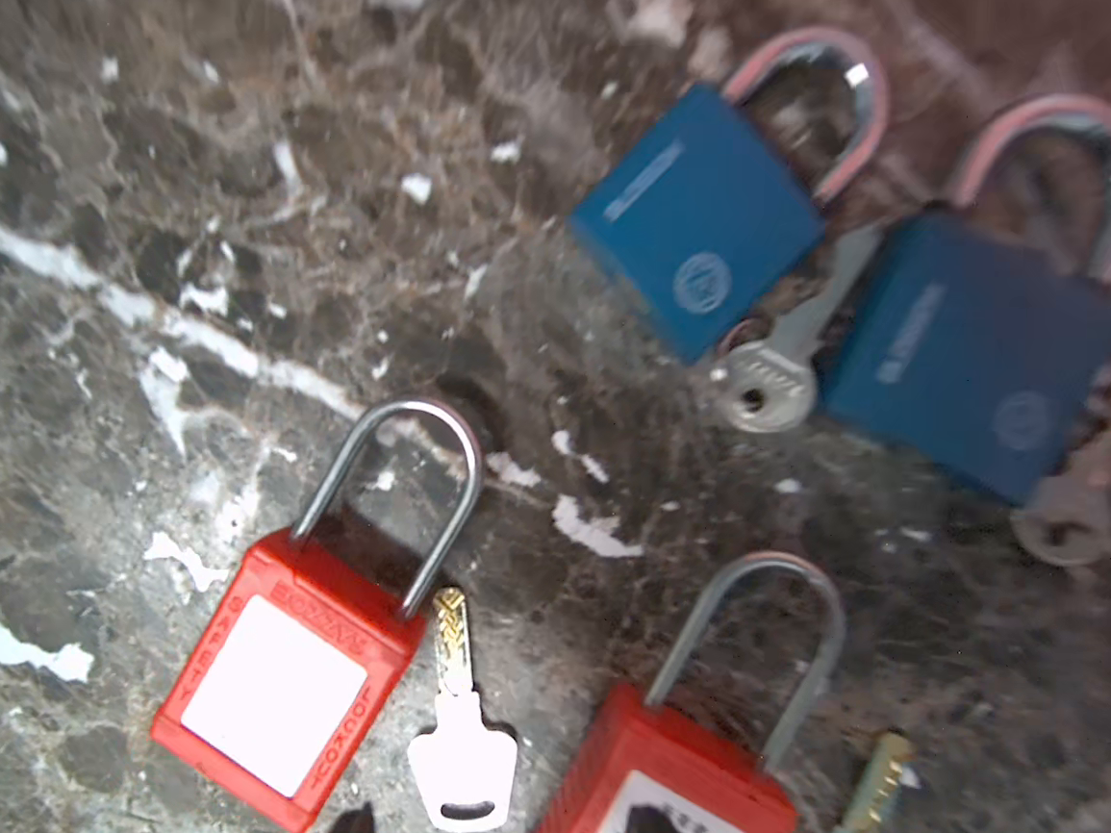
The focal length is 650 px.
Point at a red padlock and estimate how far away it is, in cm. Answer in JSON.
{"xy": [306, 648], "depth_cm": 13.0}
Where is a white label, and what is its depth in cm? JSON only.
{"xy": [274, 696], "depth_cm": 13.1}
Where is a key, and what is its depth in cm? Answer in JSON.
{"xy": [460, 756], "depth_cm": 15.0}
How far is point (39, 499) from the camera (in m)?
0.151
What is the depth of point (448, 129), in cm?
13.8
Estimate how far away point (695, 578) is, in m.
0.145
